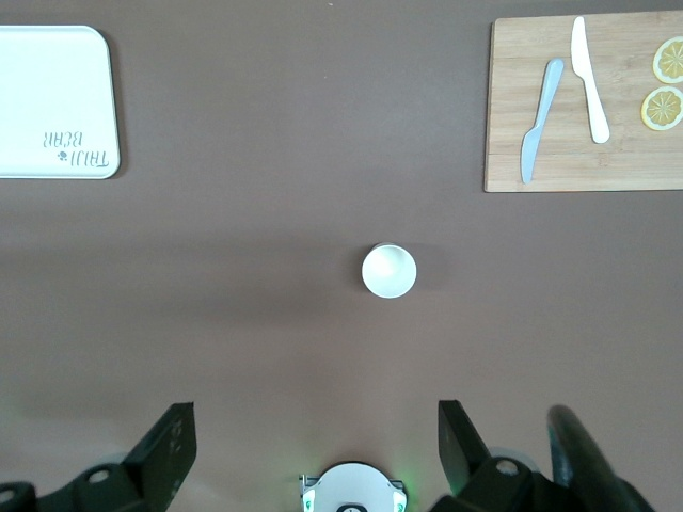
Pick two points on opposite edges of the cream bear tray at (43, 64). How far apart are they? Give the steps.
True span ≈ 22.4 cm
Opposite edges: (60, 26), (60, 178)
Span in the image = 178 − 26 = 152 px
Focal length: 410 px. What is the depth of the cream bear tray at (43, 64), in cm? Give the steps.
Distance = focal length × true span / span in the image = 410 × 22.4 / 152 = 60.4 cm
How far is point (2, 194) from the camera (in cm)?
67.2
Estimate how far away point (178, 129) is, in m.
0.64
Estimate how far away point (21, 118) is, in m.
0.64
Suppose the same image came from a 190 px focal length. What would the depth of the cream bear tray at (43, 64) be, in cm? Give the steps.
Distance = focal length × true span / span in the image = 190 × 22.4 / 152 = 28.0 cm
